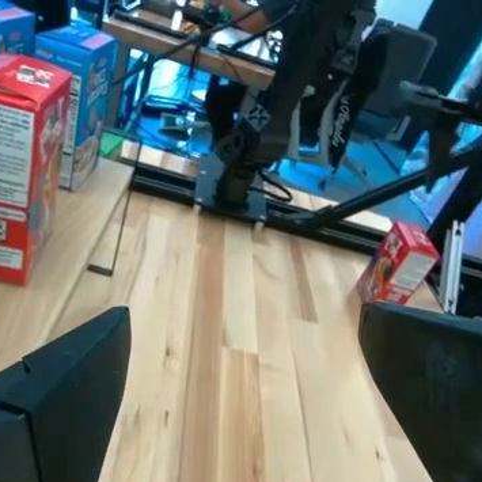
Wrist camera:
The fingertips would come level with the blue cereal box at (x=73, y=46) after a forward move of 25.9cm.
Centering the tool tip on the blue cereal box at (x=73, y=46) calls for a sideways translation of 10.8cm to the left.
